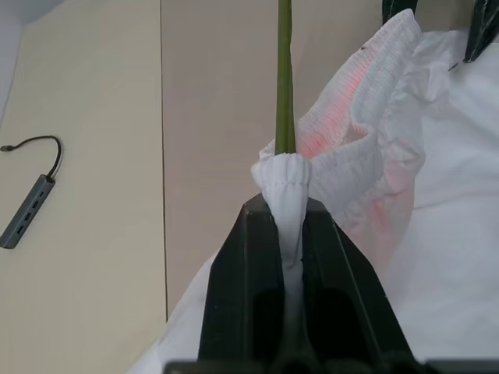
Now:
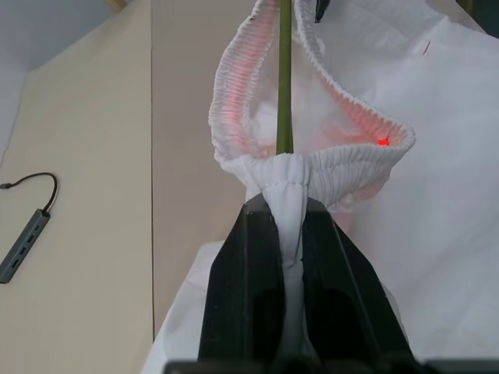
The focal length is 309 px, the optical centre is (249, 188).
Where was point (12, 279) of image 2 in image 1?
[17, 245]
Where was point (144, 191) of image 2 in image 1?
[153, 159]
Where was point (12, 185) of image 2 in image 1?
[13, 147]
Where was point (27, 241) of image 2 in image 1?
[32, 207]
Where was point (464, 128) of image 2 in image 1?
out of view
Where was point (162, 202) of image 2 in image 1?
[172, 172]
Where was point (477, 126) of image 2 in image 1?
out of view
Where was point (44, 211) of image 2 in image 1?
[48, 177]
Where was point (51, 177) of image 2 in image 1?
[54, 140]
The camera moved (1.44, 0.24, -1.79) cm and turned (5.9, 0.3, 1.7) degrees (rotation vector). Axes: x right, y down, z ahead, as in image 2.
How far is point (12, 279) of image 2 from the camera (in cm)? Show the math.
In image 1: (17, 245)
Lens distortion: small
With the camera's turn undone = (17, 245) rotated by (-5.9, -0.3, -1.7) degrees = (11, 286)
Shift in y = 286 - 279 = 7 px, too small to triangulate
Depth by eye: about 44.2 cm
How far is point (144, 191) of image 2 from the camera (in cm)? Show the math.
In image 1: (153, 159)
Lens distortion: small
With the camera's turn undone = (153, 159) rotated by (-5.9, -0.3, -1.7) degrees = (151, 194)
Shift in x = 151 - 144 = 7 px, too small to triangulate
Depth by eye: about 37.9 cm
